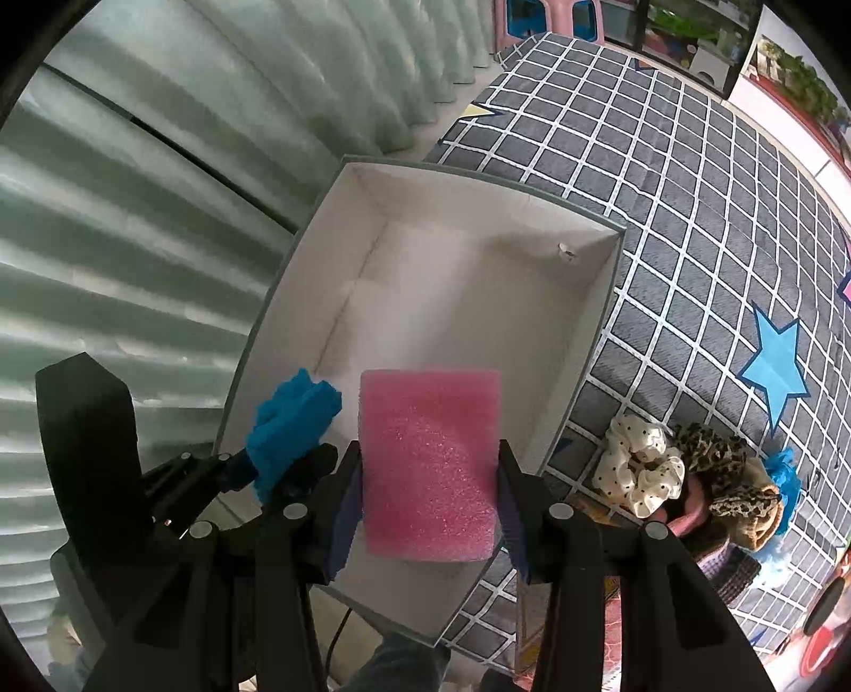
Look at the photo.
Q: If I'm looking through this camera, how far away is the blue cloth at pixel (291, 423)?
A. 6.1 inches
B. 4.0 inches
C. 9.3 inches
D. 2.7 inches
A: A. 6.1 inches
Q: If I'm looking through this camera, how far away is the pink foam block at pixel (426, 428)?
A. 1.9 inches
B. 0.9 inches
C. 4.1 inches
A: C. 4.1 inches
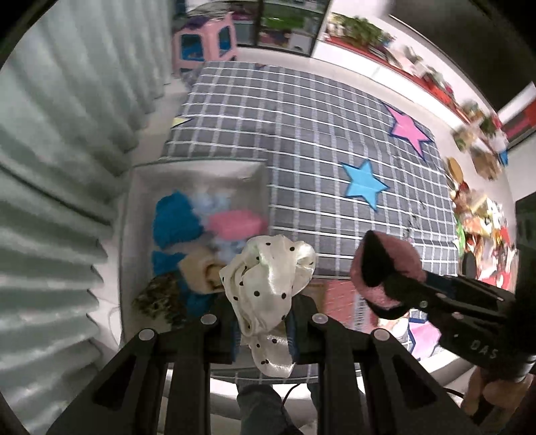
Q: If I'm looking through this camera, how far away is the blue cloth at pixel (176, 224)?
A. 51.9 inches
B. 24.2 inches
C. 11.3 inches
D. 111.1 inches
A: C. 11.3 inches
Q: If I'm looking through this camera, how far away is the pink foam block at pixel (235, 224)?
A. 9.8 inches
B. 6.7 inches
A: A. 9.8 inches
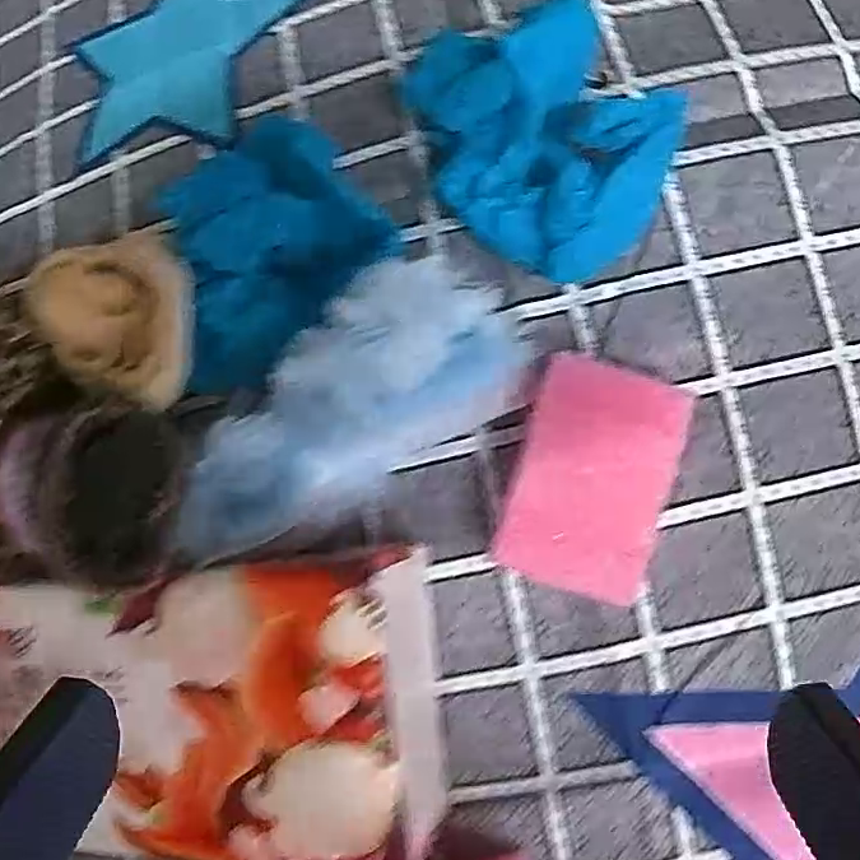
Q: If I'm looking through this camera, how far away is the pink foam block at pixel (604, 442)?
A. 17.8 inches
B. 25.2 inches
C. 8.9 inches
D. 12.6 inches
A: C. 8.9 inches
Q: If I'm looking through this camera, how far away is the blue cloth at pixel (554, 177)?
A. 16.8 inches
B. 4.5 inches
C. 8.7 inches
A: C. 8.7 inches
